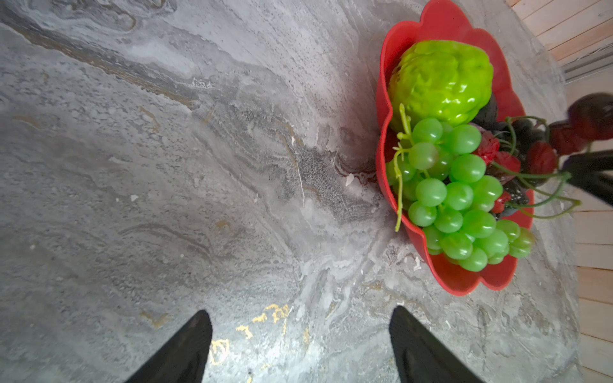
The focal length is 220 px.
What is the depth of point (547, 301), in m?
0.372
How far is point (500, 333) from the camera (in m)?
0.295
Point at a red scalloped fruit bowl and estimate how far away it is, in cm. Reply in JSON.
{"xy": [443, 24], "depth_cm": 19.9}
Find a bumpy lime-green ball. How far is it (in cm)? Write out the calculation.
Pixel: (443, 72)
Endpoints: (437, 40), (444, 121)
Size in the image = sqrt((444 - 437)**2 + (121 - 40)**2) = 81 px
Physical size ~ 5.8 cm
Depth = focal length * physical size / size in the image = 220 * 5.8 / 81 = 15.8 cm
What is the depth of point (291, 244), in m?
0.166
